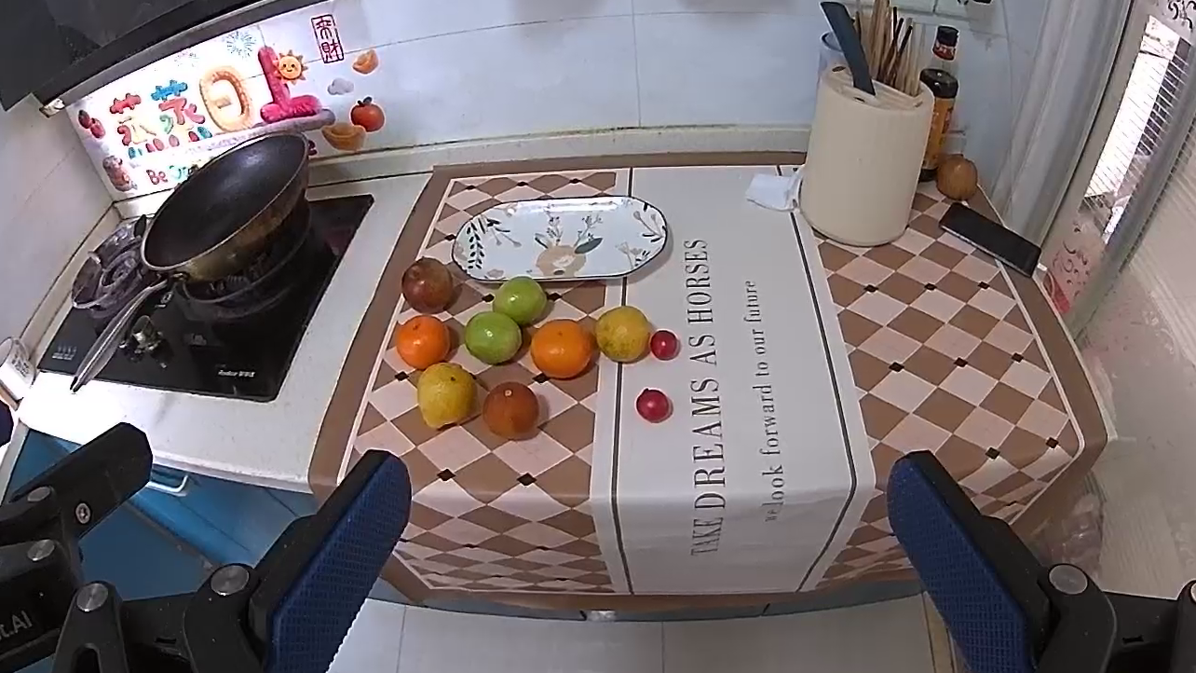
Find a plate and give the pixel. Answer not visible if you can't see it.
(560, 238)
